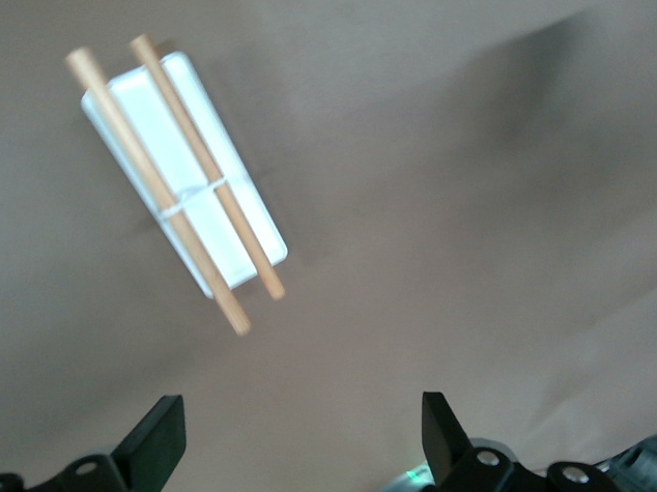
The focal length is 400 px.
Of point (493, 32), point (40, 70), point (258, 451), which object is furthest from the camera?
point (258, 451)

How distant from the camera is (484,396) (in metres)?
0.622

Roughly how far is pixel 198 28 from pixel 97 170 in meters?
0.176

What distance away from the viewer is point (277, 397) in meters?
0.520

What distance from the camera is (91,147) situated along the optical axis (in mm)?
401

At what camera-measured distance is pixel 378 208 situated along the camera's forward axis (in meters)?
0.502

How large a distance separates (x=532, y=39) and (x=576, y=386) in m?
0.557

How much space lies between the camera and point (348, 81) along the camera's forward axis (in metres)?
0.459

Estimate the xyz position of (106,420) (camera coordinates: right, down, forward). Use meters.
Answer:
(-0.259, 0.203, 0.463)

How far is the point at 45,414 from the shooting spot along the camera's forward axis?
44.3cm

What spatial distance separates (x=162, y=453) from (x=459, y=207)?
481mm

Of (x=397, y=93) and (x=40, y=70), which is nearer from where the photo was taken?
(x=40, y=70)

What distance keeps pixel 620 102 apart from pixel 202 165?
0.592m

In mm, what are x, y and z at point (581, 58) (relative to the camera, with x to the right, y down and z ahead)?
(343, -254, 539)

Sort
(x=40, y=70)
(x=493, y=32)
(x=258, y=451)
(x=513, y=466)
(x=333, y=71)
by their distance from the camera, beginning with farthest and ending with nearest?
(x=258, y=451) > (x=493, y=32) > (x=333, y=71) > (x=40, y=70) > (x=513, y=466)

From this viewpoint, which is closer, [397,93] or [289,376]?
[397,93]

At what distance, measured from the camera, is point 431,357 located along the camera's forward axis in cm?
57.6

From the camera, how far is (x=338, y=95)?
459 mm

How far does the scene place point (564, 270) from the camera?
2.007 feet

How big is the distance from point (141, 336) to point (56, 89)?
0.874 ft

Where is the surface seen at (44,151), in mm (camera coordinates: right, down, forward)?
(-278, -92, 391)

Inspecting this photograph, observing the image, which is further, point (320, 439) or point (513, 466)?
point (320, 439)

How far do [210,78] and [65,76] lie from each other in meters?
0.134
